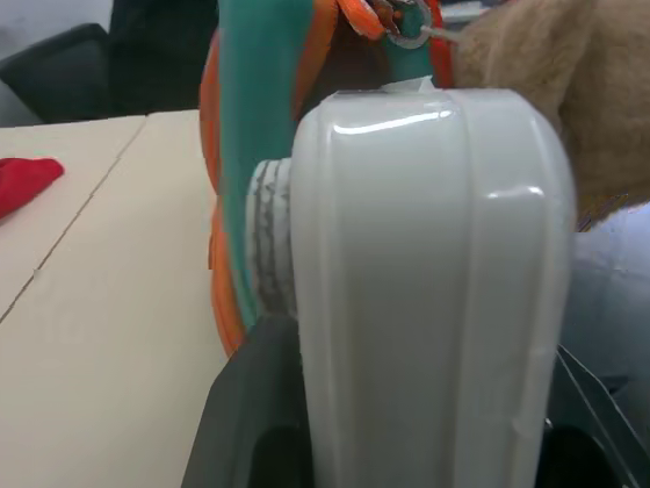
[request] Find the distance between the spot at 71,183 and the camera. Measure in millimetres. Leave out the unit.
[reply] 527
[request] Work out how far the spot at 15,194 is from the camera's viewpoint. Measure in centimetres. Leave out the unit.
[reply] 47.7
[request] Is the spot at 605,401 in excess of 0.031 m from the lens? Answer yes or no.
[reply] yes
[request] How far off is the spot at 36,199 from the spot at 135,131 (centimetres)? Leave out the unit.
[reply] 16.4
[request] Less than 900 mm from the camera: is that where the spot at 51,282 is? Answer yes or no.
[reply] yes
